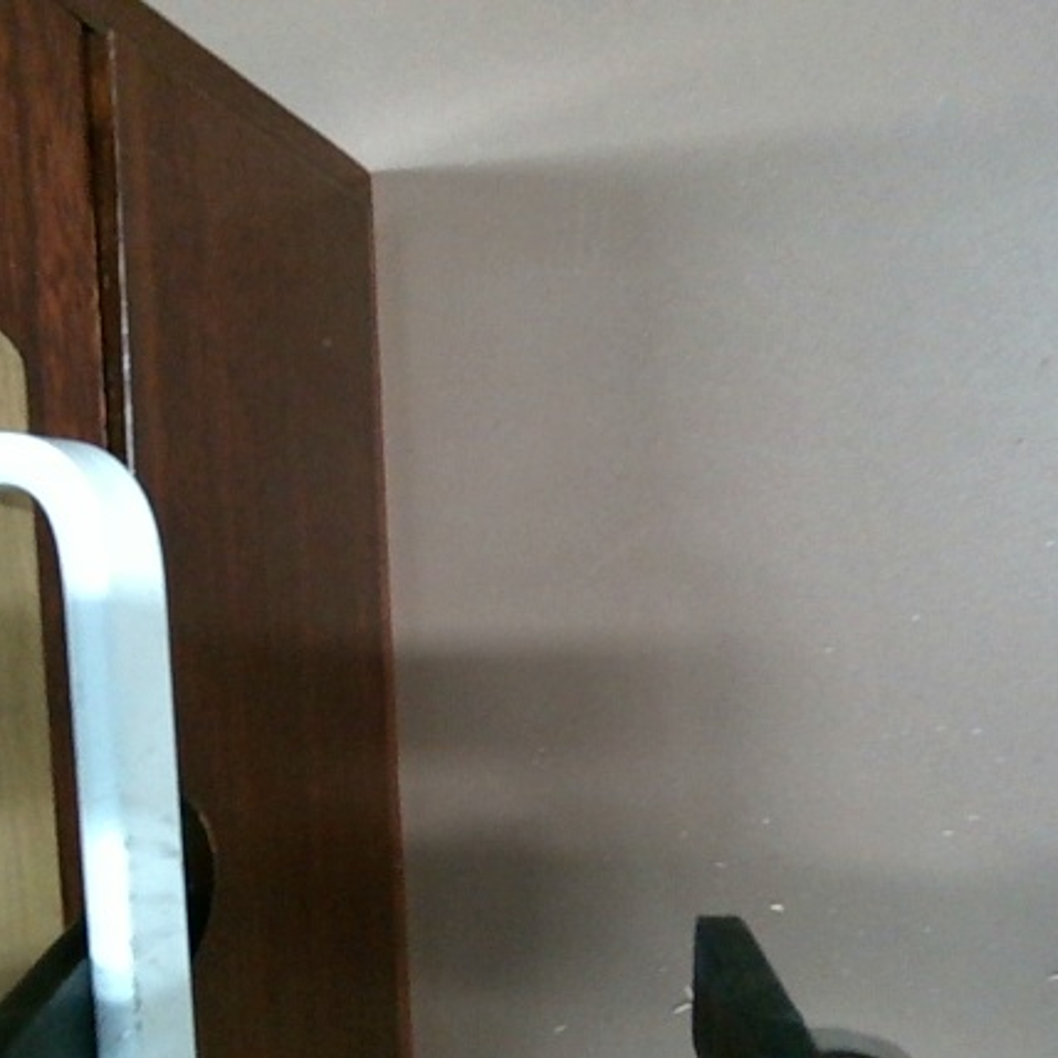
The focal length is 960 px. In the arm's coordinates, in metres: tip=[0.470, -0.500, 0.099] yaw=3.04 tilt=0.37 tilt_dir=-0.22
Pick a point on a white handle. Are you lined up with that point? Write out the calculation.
White handle: pixel (95, 505)
Where the gripper would land: (581, 808)
Error right in the picture ≈ -0.022 m
Error up in the picture ≈ 0.077 m
Picture right, in the arm's axes = (cos(yaw), sin(yaw)) = (cos(3.04), sin(3.04)) = (-0.995, 0.101)
Picture up, in the arm's axes = (-sin(yaw), cos(yaw)) = (-0.101, -0.995)
Move = error right × picture right + error up × picture up = -0.022 × (-0.995, 0.101) + 0.077 × (-0.101, -0.995) = (0.014, -0.079) m
Goal = tip + move = (0.470, -0.500) + (0.014, -0.079) = (0.484, -0.579) m
Distance to move = √(0.014² + (-0.079)²) = 0.080 m
Lined up (within 0.02 m)? 0.080 ≥ 0.02, so no
